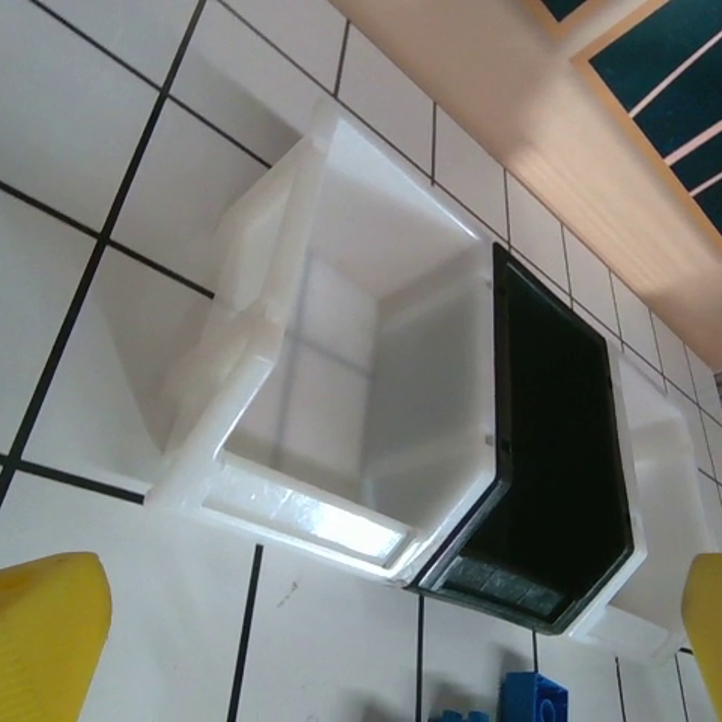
Q: A crop window starts centred on the image; to bring it closer to the blue lego located at (536, 700), should it slide right or left?
A: Right
Q: Which way should the blue lego located at (536, 700) slide to reach the nearer side edge of the photo, left or right?
A: Right
